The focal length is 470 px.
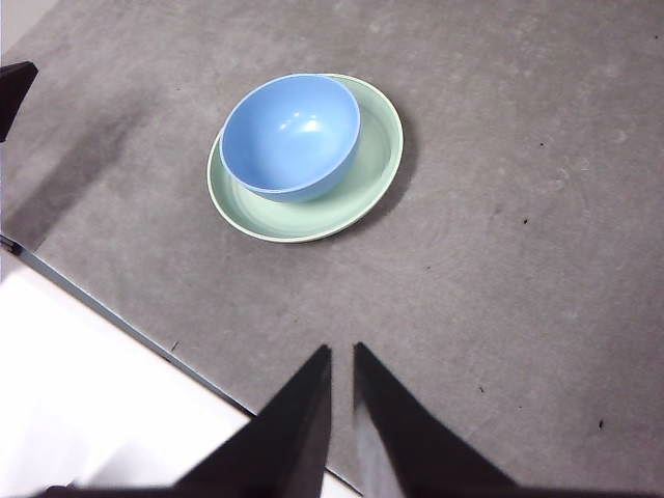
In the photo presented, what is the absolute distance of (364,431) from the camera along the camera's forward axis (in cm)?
10.1

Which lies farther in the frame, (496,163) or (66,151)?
(66,151)

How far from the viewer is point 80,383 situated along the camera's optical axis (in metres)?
0.43

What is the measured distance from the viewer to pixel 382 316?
0.39 metres

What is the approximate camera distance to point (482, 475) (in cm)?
6.8

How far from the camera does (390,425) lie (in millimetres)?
81

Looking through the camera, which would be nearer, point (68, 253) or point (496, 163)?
point (496, 163)

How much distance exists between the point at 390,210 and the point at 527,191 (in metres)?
0.12

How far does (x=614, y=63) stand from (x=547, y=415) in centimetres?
33.7

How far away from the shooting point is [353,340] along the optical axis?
0.39 metres

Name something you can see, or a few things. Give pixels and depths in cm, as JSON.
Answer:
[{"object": "green plate", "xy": [365, 186], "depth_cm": 44.7}, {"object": "blue bowl", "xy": [293, 134], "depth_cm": 47.7}]

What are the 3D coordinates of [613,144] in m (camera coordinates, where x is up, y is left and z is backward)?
(0.091, -0.240, -0.414)

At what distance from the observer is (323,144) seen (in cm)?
46.8

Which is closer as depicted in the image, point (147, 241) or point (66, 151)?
point (147, 241)

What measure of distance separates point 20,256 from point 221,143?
0.901 ft

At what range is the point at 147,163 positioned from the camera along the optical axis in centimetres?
53.0

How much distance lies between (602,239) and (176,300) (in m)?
0.38

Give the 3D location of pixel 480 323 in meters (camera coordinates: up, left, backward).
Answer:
(-0.060, -0.112, -0.374)
